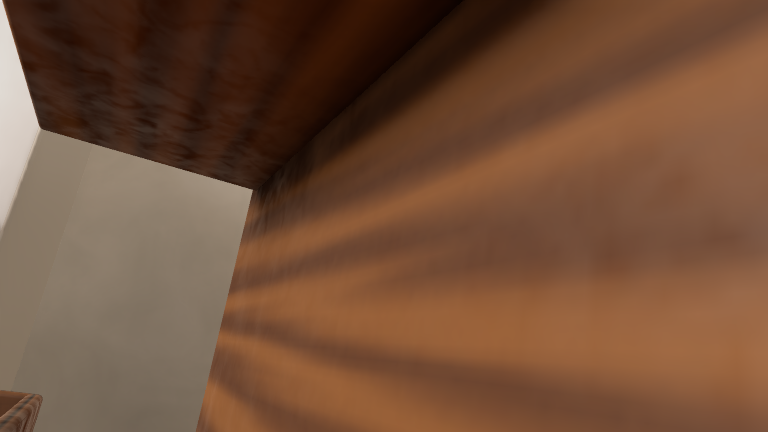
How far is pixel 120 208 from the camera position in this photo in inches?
81.80

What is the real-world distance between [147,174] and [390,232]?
2099mm

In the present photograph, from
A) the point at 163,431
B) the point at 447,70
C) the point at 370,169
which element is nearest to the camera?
the point at 447,70

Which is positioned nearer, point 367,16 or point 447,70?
point 447,70

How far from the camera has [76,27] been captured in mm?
346

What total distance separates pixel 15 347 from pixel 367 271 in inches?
56.75

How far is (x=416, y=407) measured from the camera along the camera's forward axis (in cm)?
20.8

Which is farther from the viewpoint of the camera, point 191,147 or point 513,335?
point 191,147

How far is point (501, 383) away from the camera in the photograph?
0.169m

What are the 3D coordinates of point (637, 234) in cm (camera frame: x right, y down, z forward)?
(6.4, 0.5, 13.9)

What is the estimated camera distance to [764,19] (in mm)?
123

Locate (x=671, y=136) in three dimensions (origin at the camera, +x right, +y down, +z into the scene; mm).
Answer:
(72, -20, 137)

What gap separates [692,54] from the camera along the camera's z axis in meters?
0.138

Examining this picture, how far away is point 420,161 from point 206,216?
2090mm

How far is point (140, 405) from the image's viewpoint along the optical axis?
1.985m

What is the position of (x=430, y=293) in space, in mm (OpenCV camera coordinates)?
(19, 31, 221)

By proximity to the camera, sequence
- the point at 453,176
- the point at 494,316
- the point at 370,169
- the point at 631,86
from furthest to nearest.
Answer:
the point at 370,169, the point at 453,176, the point at 494,316, the point at 631,86

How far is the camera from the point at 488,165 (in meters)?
0.208

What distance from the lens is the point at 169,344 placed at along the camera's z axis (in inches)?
81.34

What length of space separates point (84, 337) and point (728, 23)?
219.9 centimetres

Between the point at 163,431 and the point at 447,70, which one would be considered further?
the point at 163,431

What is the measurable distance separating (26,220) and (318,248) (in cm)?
90.7

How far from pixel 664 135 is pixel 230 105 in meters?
0.345
